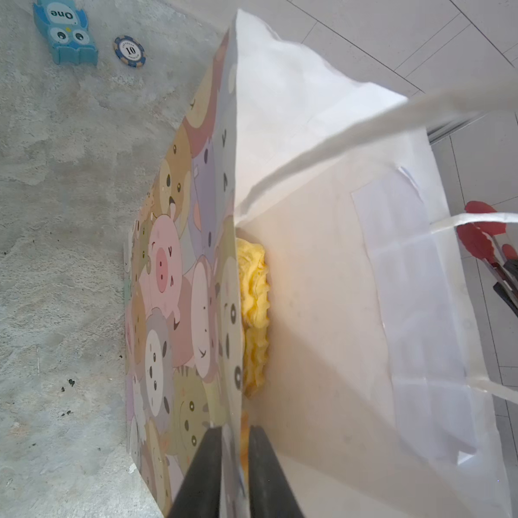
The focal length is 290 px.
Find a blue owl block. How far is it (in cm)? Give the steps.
Location: (66, 31)
Edges: (47, 38), (87, 25)
Size in pixels = sqrt((87 - 47)**2 + (38 - 25)**2) = 42 px
Actual size ~ 5.0 cm
Depth = focal length * actual size / size in pixels = 290 * 5.0 / 42 = 34.5 cm
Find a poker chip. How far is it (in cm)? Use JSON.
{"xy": [129, 52], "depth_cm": 37.1}
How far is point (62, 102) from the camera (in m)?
0.319
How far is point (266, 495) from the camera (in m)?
0.064
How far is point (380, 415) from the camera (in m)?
0.199
